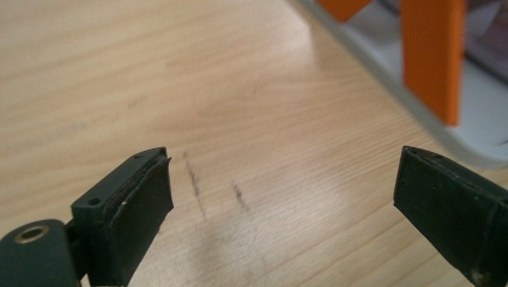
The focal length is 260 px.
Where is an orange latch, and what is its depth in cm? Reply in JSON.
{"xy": [431, 54], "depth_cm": 13.8}
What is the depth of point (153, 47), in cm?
20.9
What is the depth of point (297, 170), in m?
0.151
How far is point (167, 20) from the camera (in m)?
0.226
